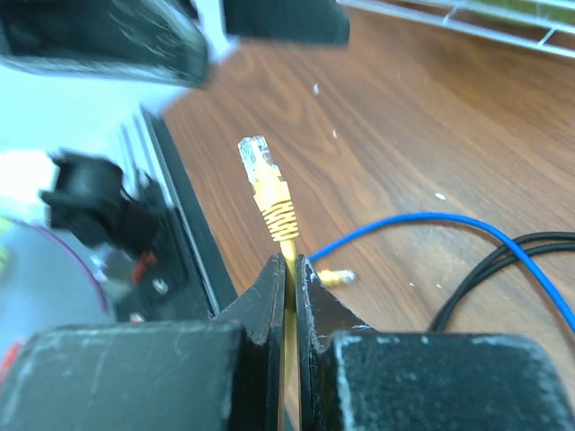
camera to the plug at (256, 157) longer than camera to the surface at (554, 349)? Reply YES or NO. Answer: NO
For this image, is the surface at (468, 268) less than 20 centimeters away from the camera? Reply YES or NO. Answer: NO
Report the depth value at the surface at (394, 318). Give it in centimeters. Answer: 30.4 centimeters
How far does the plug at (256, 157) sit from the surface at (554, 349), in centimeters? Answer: 25.3 centimeters
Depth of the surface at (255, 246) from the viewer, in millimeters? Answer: 406 millimeters
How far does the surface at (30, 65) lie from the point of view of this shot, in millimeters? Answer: 115 millimeters
